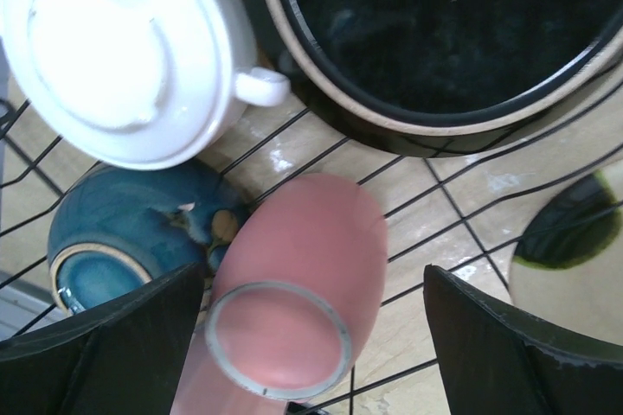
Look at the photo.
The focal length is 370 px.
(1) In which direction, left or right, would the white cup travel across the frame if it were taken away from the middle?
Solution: Left.
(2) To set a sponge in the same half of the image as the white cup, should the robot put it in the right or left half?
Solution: Left.
